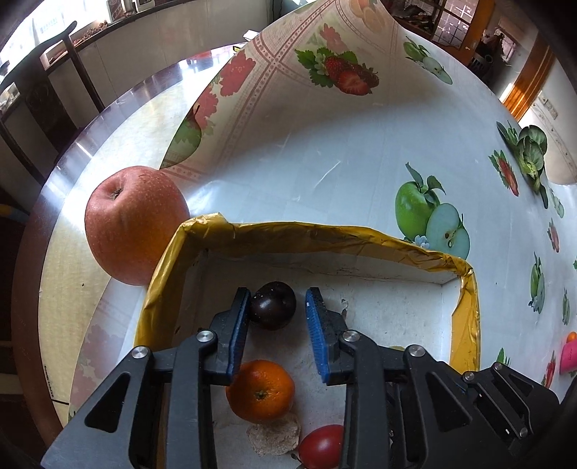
### What's the z-distance of the apple at (135,223) from the camera (cm)? If it isn't there, say 'missing'.
9.1

### Where in the image do you see a plum, and how far from the camera (in cm)? If it isn't there, say 'missing'.
(272,305), 10.6 centimeters

### Let me know the depth of the mandarin. In cm, please. If it isn't there, say 'missing'.
8.5

